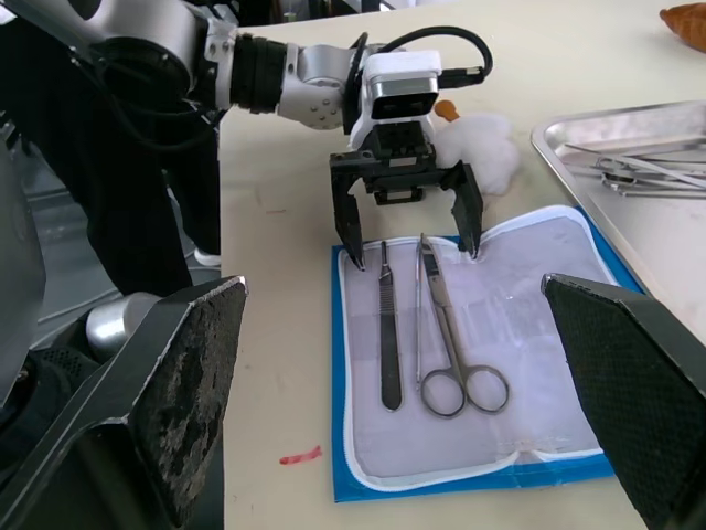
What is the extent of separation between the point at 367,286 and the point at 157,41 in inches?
8.38

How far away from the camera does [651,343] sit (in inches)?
2.55

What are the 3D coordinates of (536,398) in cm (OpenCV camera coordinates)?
(9.7, 7.3, 22.6)

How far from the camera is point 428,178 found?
0.309 metres

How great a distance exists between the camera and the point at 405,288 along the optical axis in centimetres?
28.8

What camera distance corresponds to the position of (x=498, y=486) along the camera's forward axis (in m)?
0.197

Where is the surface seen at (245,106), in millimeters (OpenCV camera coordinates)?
(-87, -123, 348)

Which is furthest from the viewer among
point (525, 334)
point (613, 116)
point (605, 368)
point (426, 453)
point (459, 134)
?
point (613, 116)

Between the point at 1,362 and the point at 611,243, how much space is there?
15.55 inches

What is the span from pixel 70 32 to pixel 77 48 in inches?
0.41

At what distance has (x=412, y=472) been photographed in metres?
0.205

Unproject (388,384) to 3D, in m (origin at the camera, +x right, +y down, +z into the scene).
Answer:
(0.019, 0.069, 0.238)

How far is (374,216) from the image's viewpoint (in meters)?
0.349

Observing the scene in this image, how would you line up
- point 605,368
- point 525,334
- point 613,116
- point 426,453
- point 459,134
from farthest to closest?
point 613,116
point 459,134
point 525,334
point 426,453
point 605,368

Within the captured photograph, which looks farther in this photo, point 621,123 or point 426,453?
point 621,123

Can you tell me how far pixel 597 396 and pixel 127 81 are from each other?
13.10 inches

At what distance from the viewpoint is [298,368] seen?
0.255 meters

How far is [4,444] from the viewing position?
270mm

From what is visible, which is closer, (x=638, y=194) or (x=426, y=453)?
(x=426, y=453)

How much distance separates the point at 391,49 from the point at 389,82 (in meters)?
0.100

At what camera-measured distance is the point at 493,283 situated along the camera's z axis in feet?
0.932
